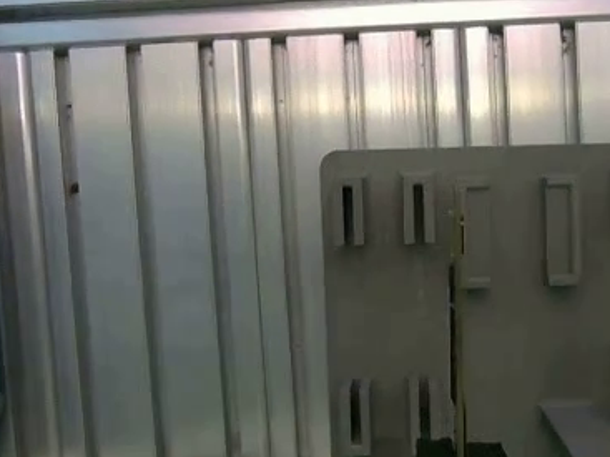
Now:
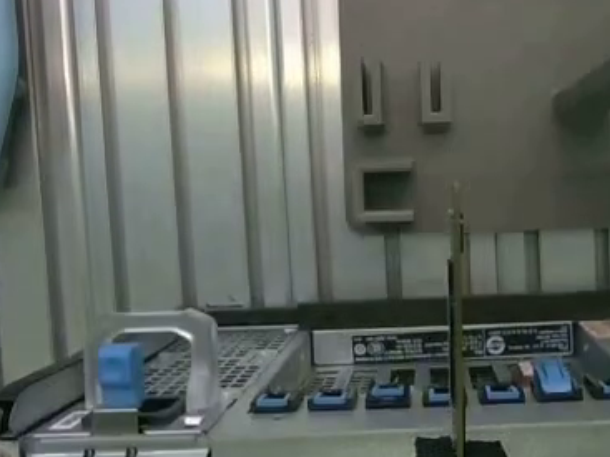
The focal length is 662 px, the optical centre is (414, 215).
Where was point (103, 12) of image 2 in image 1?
[83, 316]
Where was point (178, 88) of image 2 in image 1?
[161, 394]
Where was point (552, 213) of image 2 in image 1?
out of view
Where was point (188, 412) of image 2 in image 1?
out of view
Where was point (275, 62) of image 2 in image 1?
[260, 368]
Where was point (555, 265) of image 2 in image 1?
out of view
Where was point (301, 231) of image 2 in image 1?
out of view
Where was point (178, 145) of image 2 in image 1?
[162, 450]
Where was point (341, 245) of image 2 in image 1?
out of view
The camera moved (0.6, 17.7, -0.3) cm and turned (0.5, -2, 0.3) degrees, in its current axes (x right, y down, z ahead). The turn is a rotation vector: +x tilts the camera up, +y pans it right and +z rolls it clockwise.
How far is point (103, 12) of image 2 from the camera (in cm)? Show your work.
Match in image 1: (83, 316)
Lens distortion: small
Without the rotation = (83, 316) rotated by (-0.5, 2, -0.3) degrees = (112, 322)
Shift in y = 322 - 12 = 310 px
Pixels from centre = 322 - 215 = 107 px
Depth = (focal length × move down - pixels from centre × move ahead) / shift = (662 × 17.7 - 107 × (-0.3)) / 310 = (11717.4 - (-32.1)) / 310 = 11749.5 / 310 = 37.9 cm
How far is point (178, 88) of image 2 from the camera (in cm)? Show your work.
Match in image 1: (161, 394)
Lens distortion: small
Without the rotation = (161, 394) rotated by (-0.5, 2, -0.3) degrees = (188, 399)
Shift in y = 399 - 88 = 311 px
Pixels from centre = 399 - 215 = 184 px
Depth = (focal length × move down - pixels from centre × move ahead) / shift = (662 × 17.7 - 184 × (-0.3)) / 311 = (11717.4 - (-55.2)) / 311 = 11772.6 / 311 = 37.9 cm
